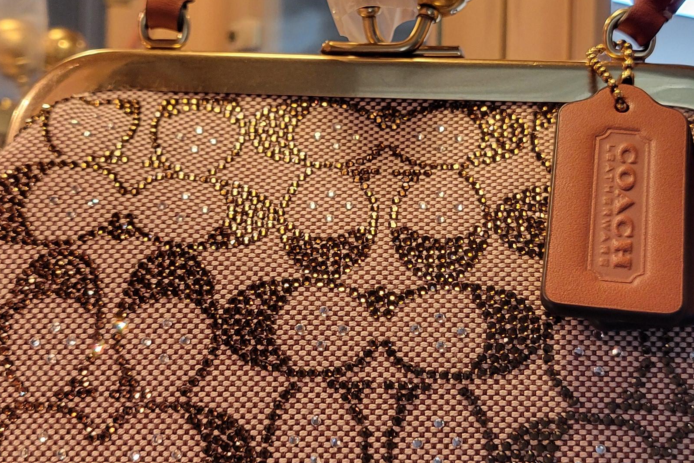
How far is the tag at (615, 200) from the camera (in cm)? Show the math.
Opposite edges: (627, 85), (611, 311)
Actual span ≈ 5.1 cm
Span in the image = √((627 − 611)² + (311 − 85)²) = 227 px
Focal length ≈ 1320 px
Distance from the camera = focal length × actual span / span in the image = 1320 × 5.1 / 227 = 29.7 cm
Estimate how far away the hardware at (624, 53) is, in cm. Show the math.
Opposite edges: (622, 7), (628, 111)
Actual span ≈ 2.5 cm
Span in the image = √((628 − 622)² + (111 − 7)²) = 104 px
Distance from the camera = focal length × actual span / span in the image = 1320 × 2.5 / 104 = 31.7 cm
